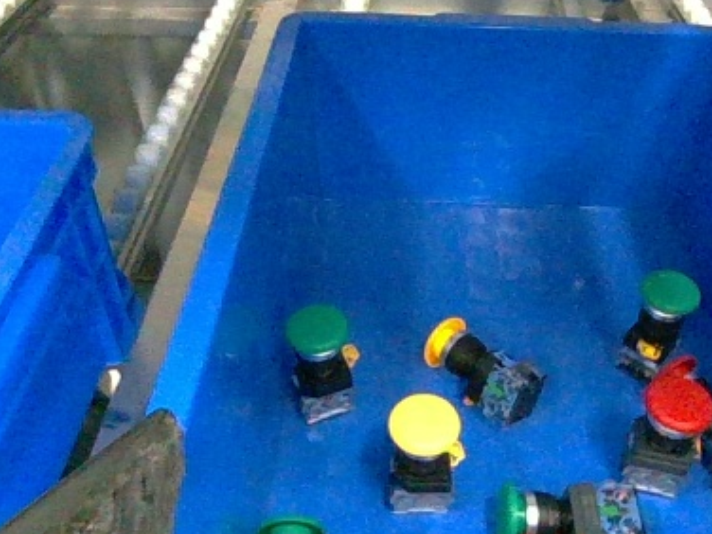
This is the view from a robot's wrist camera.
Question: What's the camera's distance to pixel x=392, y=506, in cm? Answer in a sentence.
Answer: The estimated depth of pixel x=392, y=506 from the camera is 44.2 cm.

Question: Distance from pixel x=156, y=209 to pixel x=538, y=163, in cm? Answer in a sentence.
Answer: The real-world distance between pixel x=538, y=163 and pixel x=156, y=209 is approximately 33.6 cm.

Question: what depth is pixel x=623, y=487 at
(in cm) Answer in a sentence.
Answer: The scene depth at pixel x=623, y=487 is 42.2 cm.

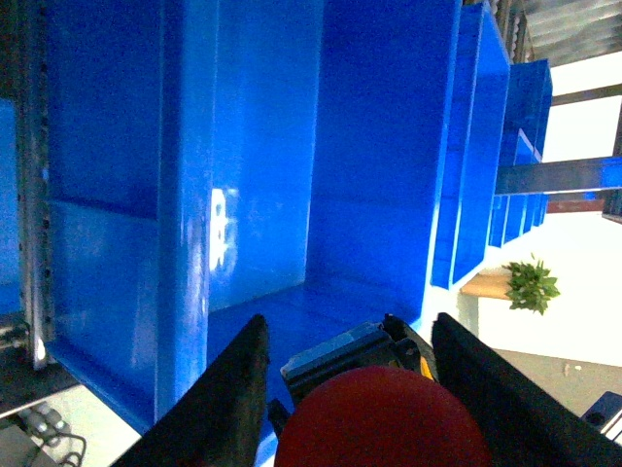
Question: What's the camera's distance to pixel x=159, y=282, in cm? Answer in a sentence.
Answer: The estimated depth of pixel x=159, y=282 from the camera is 15.9 cm.

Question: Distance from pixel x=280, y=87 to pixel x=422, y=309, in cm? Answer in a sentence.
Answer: The real-world distance between pixel x=422, y=309 and pixel x=280, y=87 is approximately 29.3 cm.

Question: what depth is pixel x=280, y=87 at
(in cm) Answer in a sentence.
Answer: The scene depth at pixel x=280, y=87 is 43.5 cm.

